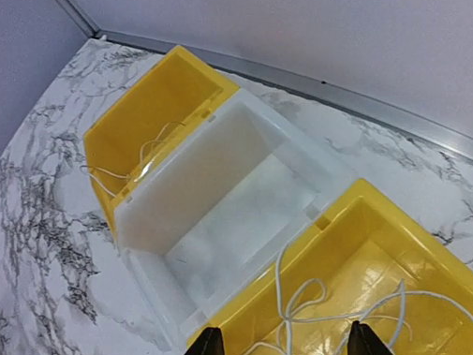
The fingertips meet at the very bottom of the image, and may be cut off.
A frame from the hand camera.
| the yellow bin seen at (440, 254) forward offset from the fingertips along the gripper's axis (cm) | 5.4 |
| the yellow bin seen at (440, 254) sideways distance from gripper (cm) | 7.9 to the right |
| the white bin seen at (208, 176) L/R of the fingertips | left |
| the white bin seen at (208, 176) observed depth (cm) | 26.2 |
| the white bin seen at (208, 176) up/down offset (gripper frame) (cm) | 2.6 down |
